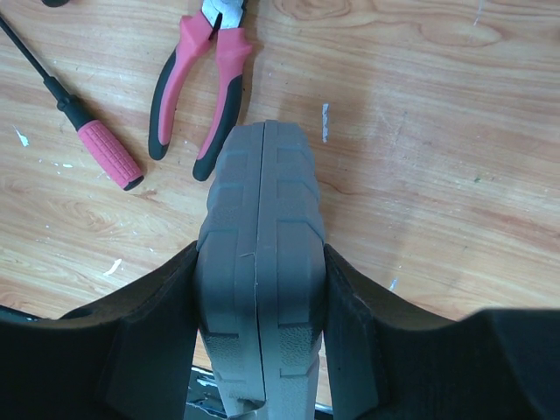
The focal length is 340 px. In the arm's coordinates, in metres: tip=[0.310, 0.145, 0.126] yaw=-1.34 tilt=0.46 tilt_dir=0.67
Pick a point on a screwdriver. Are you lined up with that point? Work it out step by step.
Screwdriver: pixel (103, 146)
Where the gripper would land: (262, 252)
Offset right in the picture: about -0.145 m
Offset up in the picture: about 0.013 m
Picture right, in the arm's axes = (cos(yaw), sin(yaw)) = (cos(-1.34), sin(-1.34)) = (0.229, -0.973)
Picture up, in the arm's axes = (-sin(yaw), cos(yaw)) = (0.973, 0.229)
Move = offset right * picture right + offset up * picture up = -0.145 * (0.229, -0.973) + 0.013 * (0.973, 0.229) = (-0.021, 0.144) m
New position = tip + move = (0.310, 0.145) + (-0.021, 0.144) = (0.289, 0.289) m
Distance to move = sqrt((-0.021)^2 + 0.144^2) = 0.146 m
Lined up (within 0.02 m)? 0.146 >= 0.02, so no
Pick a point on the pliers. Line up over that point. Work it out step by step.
Pliers: pixel (219, 19)
Where the gripper would land: (262, 252)
Offset right in the picture: about -0.049 m
Offset up in the picture: about 0.096 m
Picture right, in the arm's axes = (cos(yaw), sin(yaw)) = (cos(-1.34), sin(-1.34)) = (0.229, -0.973)
Picture up, in the arm's axes = (-sin(yaw), cos(yaw)) = (0.973, 0.229)
Move = offset right * picture right + offset up * picture up = -0.049 * (0.229, -0.973) + 0.096 * (0.973, 0.229) = (0.082, 0.070) m
New position = tip + move = (0.310, 0.145) + (0.082, 0.070) = (0.392, 0.215) m
Distance to move = sqrt(0.082^2 + 0.070^2) = 0.108 m
Lined up to begin with (within 0.02 m)? 0.108 >= 0.02, so no
